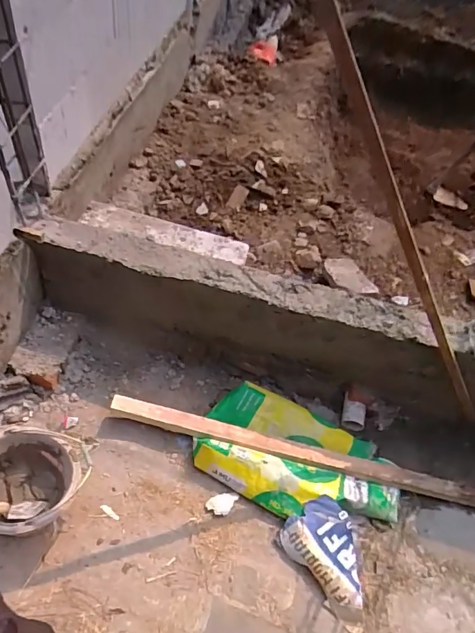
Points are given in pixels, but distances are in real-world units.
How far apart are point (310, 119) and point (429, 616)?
2392mm

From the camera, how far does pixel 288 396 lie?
5.201 ft

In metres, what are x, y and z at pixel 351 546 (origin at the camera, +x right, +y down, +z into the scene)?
(0.314, 0.638, 1.186)

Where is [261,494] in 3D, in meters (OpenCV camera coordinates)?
(0.068, 0.528, 1.264)

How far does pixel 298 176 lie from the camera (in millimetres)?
2219

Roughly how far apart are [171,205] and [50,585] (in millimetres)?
1478

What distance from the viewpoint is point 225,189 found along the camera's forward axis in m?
1.989

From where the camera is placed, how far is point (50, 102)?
1.266 meters

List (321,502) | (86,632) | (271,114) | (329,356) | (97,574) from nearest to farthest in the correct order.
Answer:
(86,632) < (97,574) < (321,502) < (329,356) < (271,114)

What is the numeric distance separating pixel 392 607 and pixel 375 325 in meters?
0.801

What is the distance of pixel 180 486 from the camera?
4.205 feet

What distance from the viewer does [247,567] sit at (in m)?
1.156

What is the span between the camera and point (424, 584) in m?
1.251

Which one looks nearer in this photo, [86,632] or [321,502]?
[86,632]

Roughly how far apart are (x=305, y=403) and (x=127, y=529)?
0.748 metres

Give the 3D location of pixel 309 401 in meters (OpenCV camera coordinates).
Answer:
(0.254, 0.314, 1.597)

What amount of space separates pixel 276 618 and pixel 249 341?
810mm

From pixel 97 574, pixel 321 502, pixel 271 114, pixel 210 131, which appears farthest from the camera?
pixel 271 114

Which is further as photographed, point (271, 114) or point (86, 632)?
point (271, 114)

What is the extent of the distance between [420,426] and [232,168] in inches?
51.92

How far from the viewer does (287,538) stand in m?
1.200

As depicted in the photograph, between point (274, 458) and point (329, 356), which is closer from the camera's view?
point (274, 458)

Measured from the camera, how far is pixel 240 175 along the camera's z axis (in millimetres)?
2054
